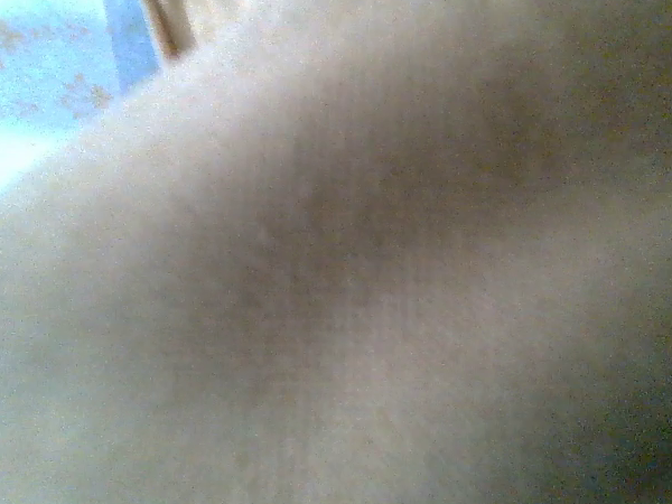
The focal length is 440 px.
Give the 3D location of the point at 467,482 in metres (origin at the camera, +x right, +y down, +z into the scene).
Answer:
(0.013, 0.023, 0.043)

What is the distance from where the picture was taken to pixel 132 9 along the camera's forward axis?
28.9 centimetres

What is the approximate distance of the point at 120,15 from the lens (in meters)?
0.338

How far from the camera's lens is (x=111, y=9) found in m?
0.360

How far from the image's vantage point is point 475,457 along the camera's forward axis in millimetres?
43

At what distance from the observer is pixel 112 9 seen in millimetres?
360

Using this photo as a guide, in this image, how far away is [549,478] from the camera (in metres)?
0.043

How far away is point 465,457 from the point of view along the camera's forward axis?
4.3cm

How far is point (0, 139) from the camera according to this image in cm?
43.8

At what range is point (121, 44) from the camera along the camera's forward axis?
37.3cm
